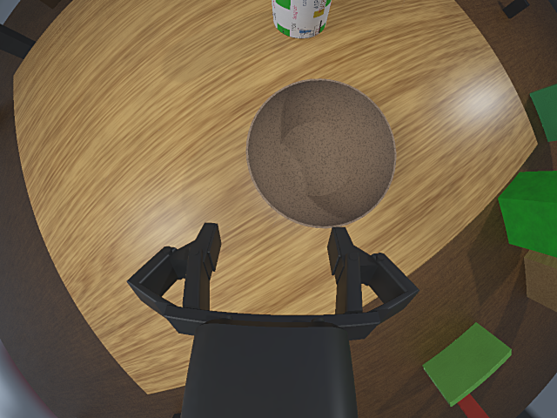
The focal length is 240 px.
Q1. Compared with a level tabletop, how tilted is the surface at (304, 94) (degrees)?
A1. about 73°

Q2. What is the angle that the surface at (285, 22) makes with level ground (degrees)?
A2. about 90°

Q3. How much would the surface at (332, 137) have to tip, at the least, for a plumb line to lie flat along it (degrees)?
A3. about 90°

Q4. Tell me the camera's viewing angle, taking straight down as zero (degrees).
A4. about 5°

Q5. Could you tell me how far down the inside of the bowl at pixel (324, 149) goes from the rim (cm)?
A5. about 6.2cm

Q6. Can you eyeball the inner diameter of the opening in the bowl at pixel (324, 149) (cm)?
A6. about 14.4cm

